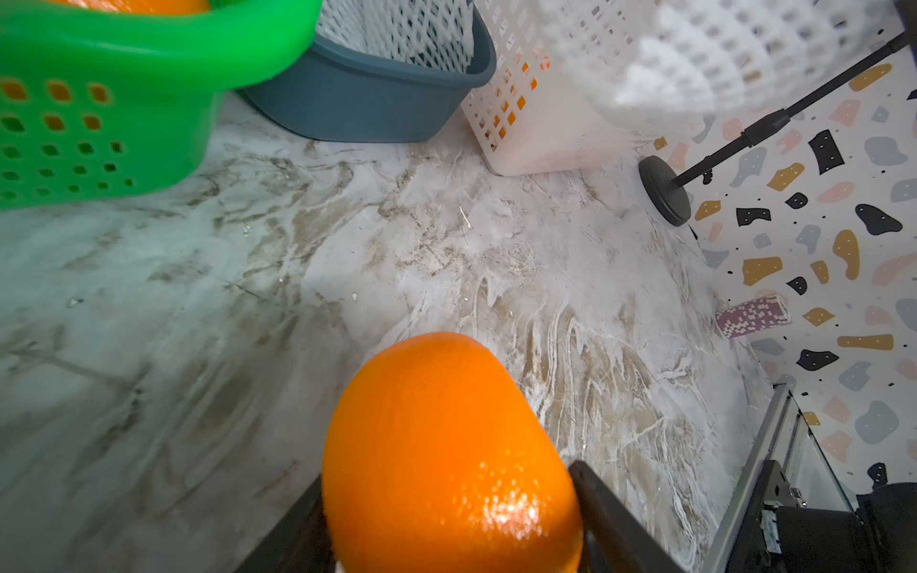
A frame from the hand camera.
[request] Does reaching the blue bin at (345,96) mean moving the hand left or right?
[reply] Left.
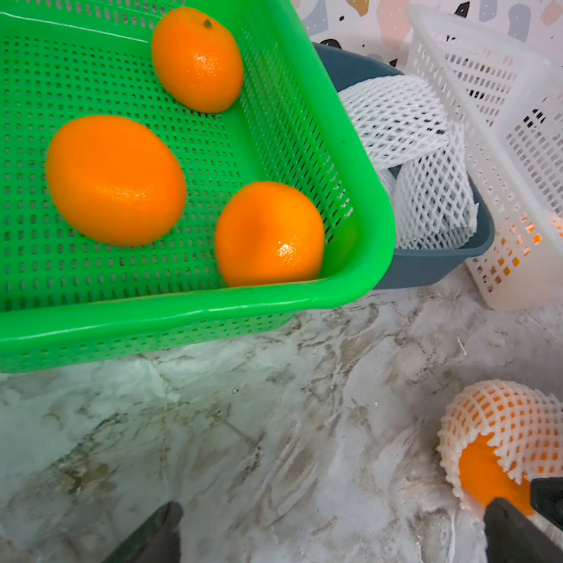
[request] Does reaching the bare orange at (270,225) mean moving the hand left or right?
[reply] Left.
